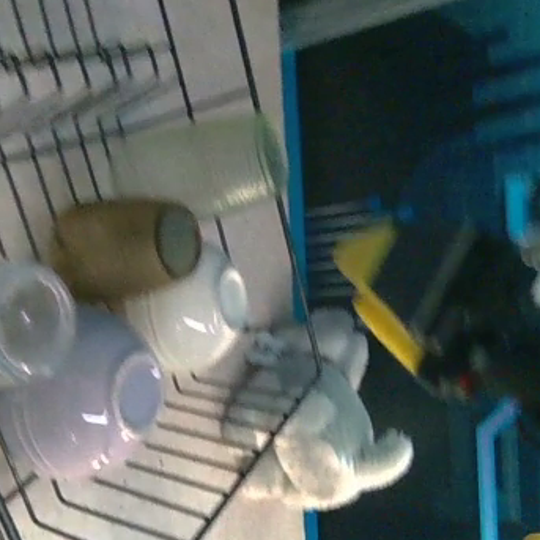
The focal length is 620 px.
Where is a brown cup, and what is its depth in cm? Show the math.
Location: (120, 249)
Edges: (52, 250), (200, 250)
Size in the image = 200 - 52 = 148 px
Physical size ≈ 9.6 cm
Distance = focal length · physical size / size in the image = 620 · 9.6 / 148 = 40.2 cm
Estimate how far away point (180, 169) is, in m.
0.431
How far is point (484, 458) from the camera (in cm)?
71.8
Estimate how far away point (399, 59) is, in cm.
76.3
